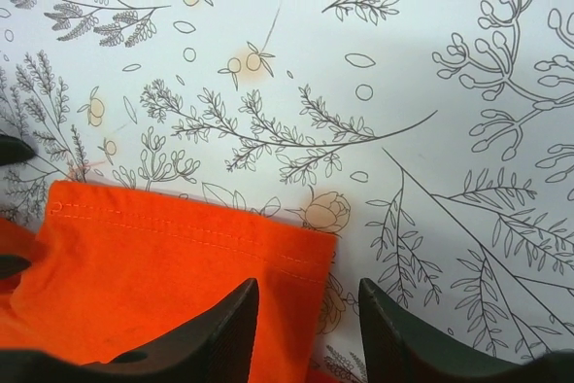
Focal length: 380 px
what's the forward distance to the orange cloth at (130, 262) from the fingertips along the approach axis
Tell me briefly. -> The orange cloth at (130, 262): 26 millimetres.
Which side of the fingers is the orange cloth at (130, 262) on, and how far over? Tell me briefly. -> 86 millimetres to the left, roughly.
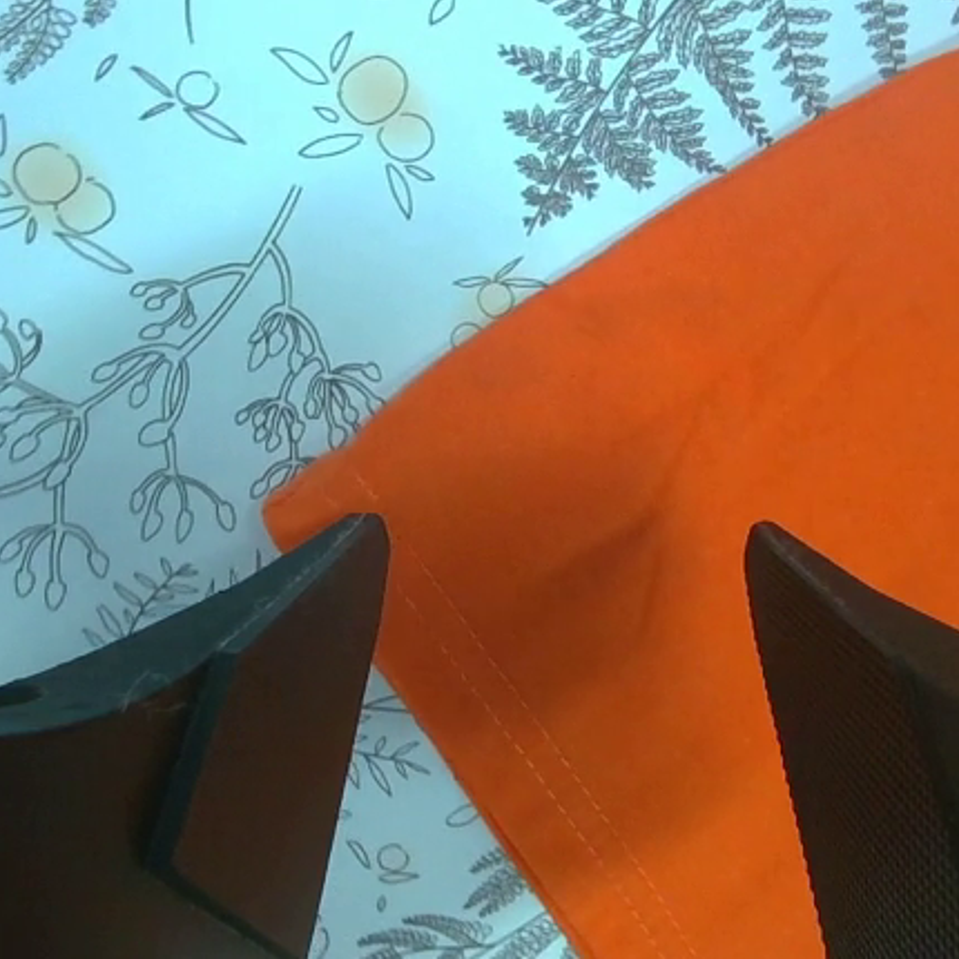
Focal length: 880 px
what's the forward distance to the orange cloth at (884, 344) from the fingertips along the approach axis
Tell me briefly. -> The orange cloth: 48 millimetres.
Which side of the fingers is the orange cloth on, and how far over? Tell me briefly. -> 67 millimetres to the right, roughly.
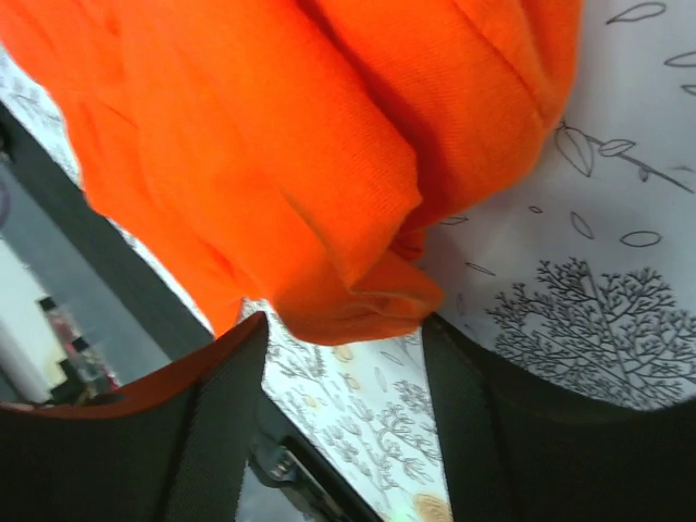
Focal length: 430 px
Which side of the fingers is the orange cloth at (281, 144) on, and how far over? Tell me briefly. -> 10 millimetres to the left, roughly.
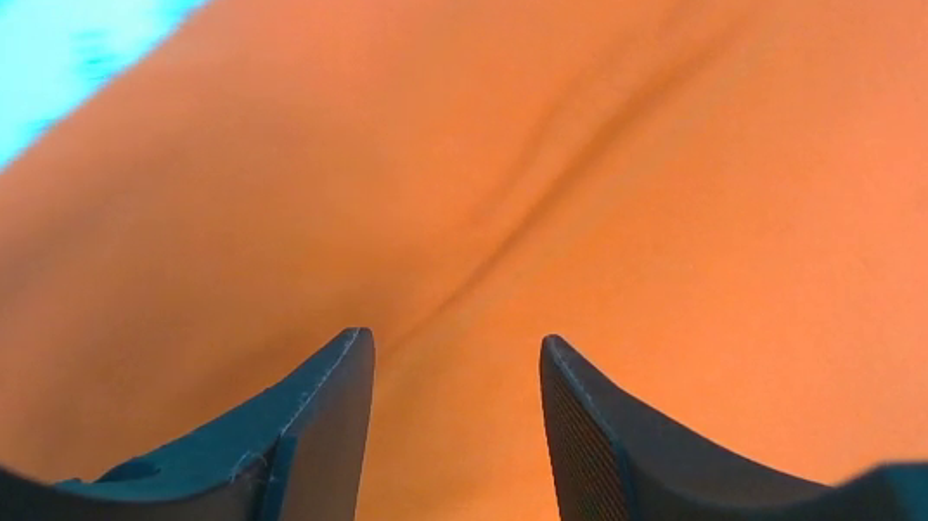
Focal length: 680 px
Which side of the fingers is the orange cloth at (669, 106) on, and how far over? Tell me briefly. -> 69 millimetres to the right, roughly.
